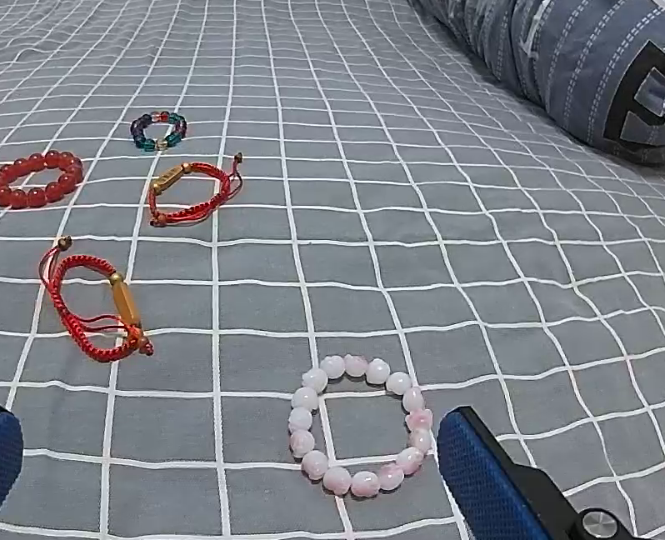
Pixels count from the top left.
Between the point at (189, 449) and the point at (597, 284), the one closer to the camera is the point at (189, 449).
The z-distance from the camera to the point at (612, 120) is 19.7 inches.
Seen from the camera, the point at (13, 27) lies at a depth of 25.9 inches.
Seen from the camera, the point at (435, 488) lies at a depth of 8.1 inches.
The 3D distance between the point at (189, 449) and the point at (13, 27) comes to 31.5 inches.
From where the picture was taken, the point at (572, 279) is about 13.1 inches away.
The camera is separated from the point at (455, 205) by 14.9 inches.
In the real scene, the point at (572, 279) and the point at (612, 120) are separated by 11.1 inches, point to point.
